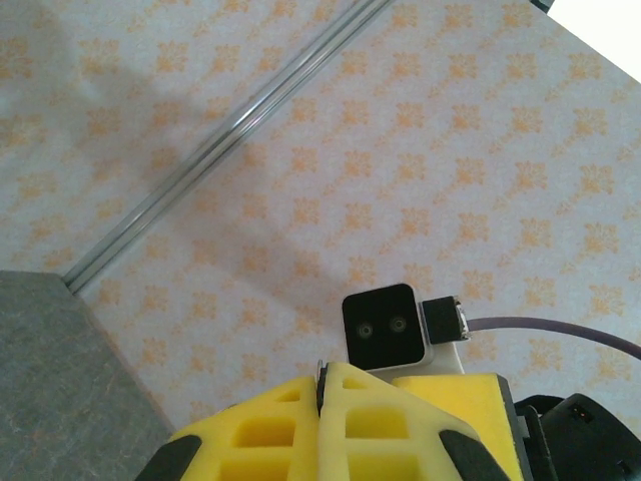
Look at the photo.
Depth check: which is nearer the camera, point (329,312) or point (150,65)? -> point (150,65)
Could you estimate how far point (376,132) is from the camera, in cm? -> 69.0
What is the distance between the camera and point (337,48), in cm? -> 71.3
